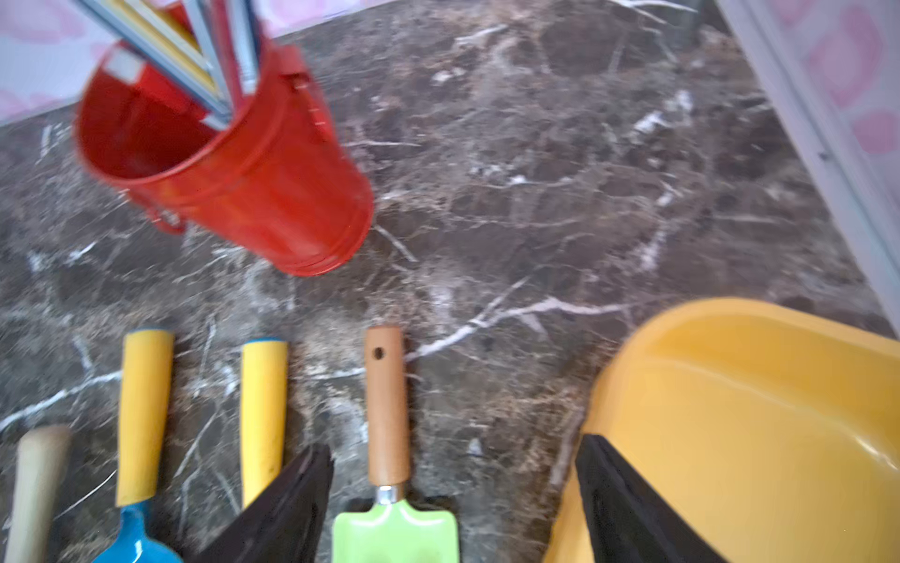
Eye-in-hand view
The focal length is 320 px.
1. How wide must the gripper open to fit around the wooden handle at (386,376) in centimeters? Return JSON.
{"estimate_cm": 2.2}
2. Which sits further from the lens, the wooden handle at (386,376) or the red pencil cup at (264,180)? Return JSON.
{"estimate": "wooden handle"}
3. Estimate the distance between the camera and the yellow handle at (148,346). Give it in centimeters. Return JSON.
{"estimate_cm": 21.4}
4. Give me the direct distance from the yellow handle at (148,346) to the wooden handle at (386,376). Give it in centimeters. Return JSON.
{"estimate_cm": 17.4}
